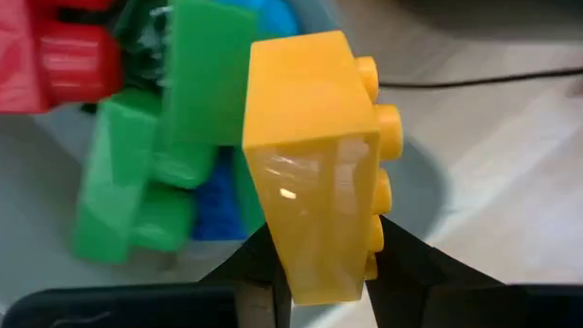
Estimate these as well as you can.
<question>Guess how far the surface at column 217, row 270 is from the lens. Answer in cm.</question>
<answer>I'd say 6.5 cm.</answer>
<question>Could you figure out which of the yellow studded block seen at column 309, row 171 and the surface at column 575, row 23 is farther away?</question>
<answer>The farther one is the surface at column 575, row 23.</answer>
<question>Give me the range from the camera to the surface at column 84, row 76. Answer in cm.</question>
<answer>I'd estimate 9.6 cm.</answer>
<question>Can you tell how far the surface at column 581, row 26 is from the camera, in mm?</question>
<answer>Maybe 197 mm.</answer>
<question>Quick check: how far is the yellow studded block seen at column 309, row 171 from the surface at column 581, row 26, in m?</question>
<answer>I get 0.249 m.</answer>
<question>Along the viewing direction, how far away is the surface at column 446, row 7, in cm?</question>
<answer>The depth is 17.4 cm.</answer>
